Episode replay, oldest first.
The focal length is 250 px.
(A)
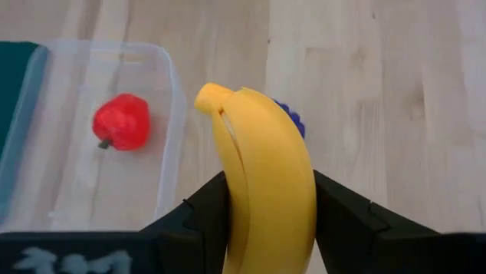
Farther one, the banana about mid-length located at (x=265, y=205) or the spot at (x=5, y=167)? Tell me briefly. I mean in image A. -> The spot at (x=5, y=167) is the farther one.
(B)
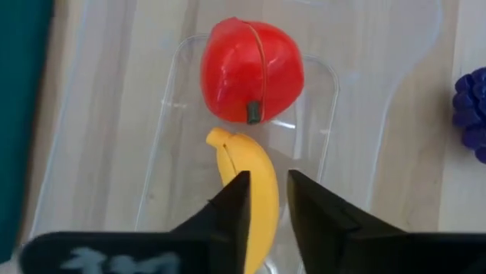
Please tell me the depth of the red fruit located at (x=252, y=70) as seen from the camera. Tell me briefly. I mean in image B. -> Depth: 12.1 centimetres.
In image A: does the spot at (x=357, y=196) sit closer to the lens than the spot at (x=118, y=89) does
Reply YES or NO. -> YES
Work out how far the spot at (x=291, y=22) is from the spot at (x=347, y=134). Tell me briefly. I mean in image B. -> Around 9.0 centimetres, point to point.
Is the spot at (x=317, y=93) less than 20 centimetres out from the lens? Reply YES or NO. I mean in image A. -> NO
